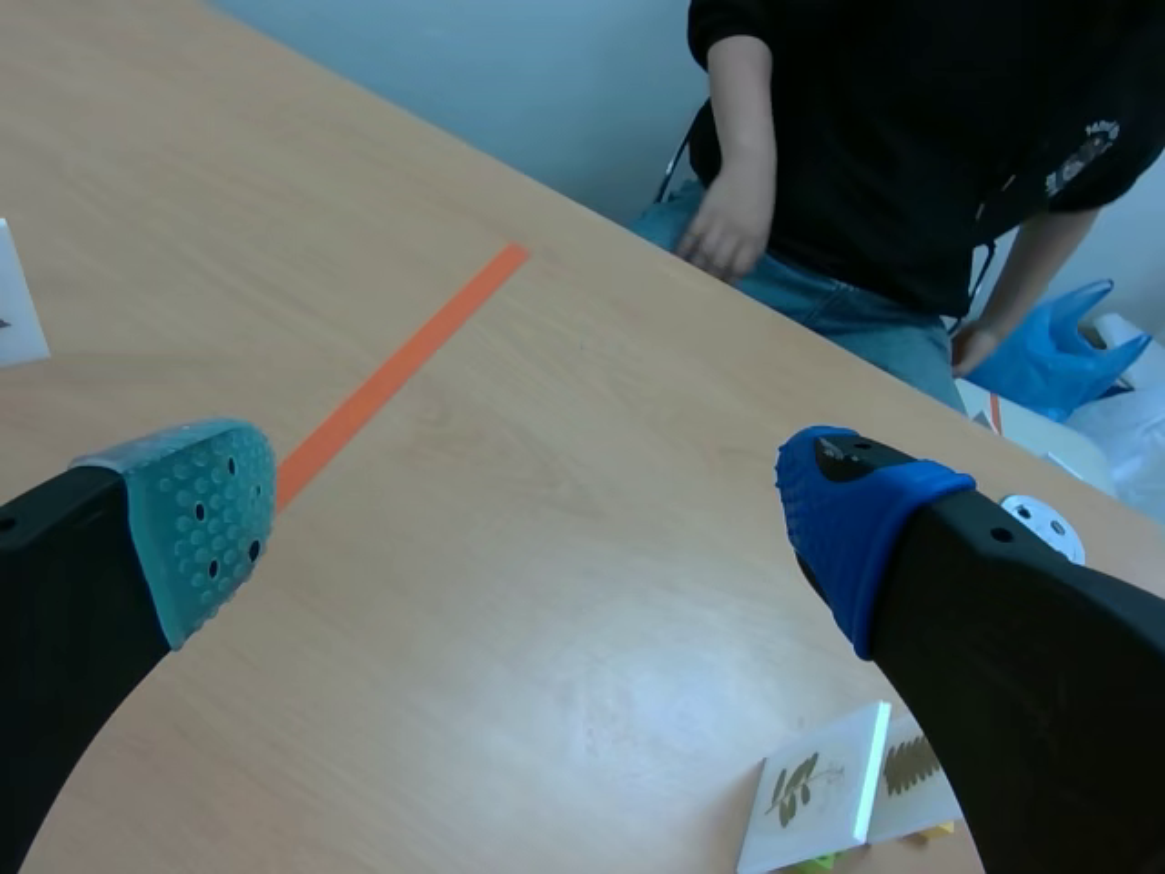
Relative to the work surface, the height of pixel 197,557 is 26 centimetres.
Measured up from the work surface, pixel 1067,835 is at 30 centimetres.
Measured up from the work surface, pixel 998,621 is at 31 centimetres.
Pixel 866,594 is 29 centimetres above the work surface.
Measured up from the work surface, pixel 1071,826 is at 30 centimetres.
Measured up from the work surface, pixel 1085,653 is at 32 centimetres.
